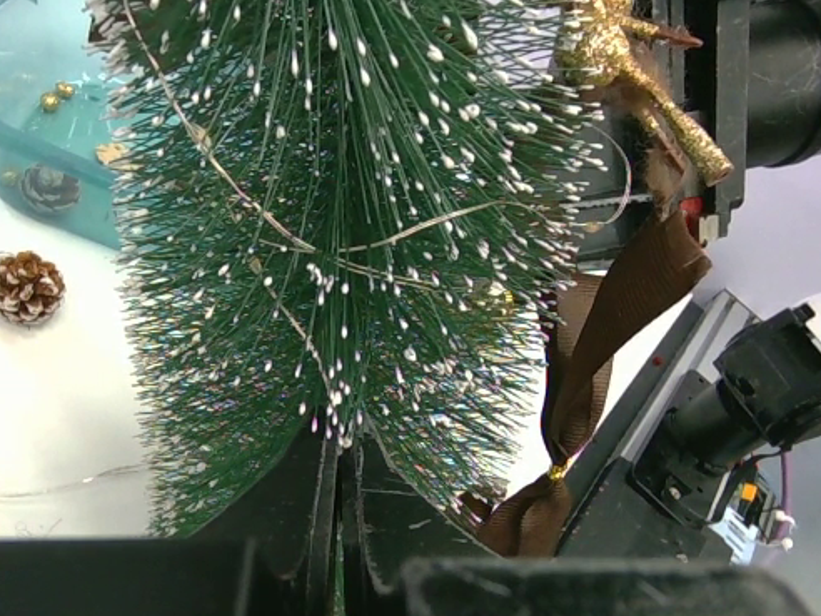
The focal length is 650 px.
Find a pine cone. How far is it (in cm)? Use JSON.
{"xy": [27, 286], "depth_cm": 37.9}
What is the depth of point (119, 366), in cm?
40.8
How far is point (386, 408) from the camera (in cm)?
13.7
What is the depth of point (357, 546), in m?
0.075
